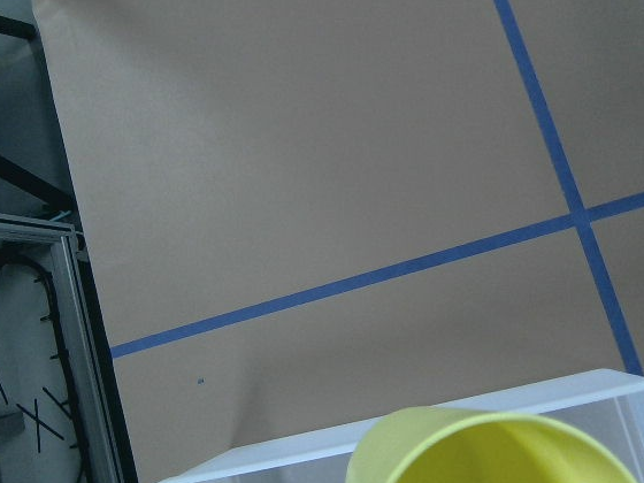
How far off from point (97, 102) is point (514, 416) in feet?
1.49

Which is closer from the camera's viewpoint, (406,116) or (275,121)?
(406,116)

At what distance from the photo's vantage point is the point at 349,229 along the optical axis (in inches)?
16.71

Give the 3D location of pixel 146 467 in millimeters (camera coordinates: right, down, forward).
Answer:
(-149, 192, 453)

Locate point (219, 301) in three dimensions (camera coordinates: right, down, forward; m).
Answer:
(-0.086, 0.051, 0.448)

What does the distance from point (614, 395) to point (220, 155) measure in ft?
1.10

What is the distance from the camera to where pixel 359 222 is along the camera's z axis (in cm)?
42.3

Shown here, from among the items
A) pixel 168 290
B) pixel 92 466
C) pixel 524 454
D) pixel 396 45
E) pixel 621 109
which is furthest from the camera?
pixel 92 466

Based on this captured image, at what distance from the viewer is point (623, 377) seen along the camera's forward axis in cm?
32.2

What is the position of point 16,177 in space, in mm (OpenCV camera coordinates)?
(-757, -158, 1317)

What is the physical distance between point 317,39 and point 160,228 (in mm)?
209

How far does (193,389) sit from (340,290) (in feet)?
0.50

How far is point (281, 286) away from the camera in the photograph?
1.428ft

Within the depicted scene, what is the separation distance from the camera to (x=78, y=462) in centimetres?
126.4

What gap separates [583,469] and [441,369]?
21.8cm

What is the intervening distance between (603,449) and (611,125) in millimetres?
281

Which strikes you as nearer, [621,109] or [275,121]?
[621,109]

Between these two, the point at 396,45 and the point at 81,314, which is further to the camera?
the point at 81,314

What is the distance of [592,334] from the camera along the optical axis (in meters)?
0.38

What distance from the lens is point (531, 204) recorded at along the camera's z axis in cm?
39.2

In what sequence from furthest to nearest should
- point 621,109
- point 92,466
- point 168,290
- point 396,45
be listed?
1. point 92,466
2. point 168,290
3. point 396,45
4. point 621,109

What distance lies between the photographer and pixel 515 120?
39.9cm

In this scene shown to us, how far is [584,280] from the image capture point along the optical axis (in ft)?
1.25
